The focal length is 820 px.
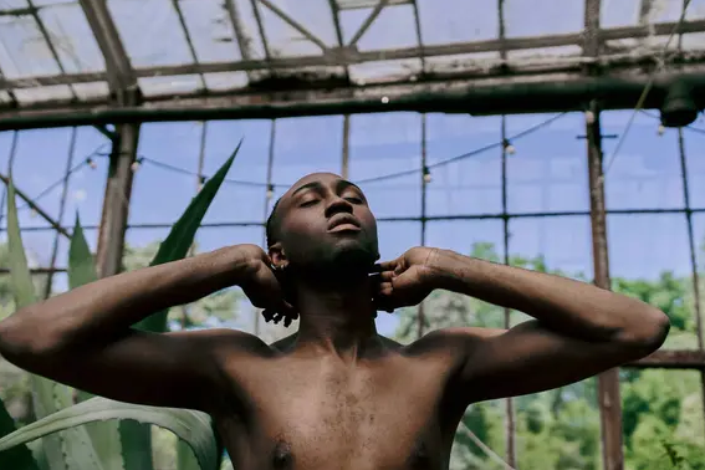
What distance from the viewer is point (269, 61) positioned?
6.32 metres

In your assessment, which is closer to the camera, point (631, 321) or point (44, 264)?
point (631, 321)

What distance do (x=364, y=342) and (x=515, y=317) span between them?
4483 millimetres

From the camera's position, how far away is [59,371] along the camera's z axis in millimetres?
1232

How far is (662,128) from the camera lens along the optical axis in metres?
5.62

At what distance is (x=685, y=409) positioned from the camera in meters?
7.89

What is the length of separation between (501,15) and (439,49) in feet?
1.71

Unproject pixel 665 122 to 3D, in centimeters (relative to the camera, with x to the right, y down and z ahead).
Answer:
(152, -55, 397)

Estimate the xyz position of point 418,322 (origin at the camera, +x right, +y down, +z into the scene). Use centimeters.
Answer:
(47, 63, 584)

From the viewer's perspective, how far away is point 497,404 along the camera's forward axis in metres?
5.88

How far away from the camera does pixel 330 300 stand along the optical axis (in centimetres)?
137

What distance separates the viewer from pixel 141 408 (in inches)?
57.3

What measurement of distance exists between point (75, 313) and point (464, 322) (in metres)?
4.94

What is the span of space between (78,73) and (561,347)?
613cm

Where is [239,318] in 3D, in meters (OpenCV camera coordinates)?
(-0.83, 0.62, 6.02)

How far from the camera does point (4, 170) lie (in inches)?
269

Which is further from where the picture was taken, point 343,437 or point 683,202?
point 683,202

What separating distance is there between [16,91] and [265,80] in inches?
86.1

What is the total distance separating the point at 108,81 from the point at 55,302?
5592 mm

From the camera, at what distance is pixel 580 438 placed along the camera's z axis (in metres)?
5.93
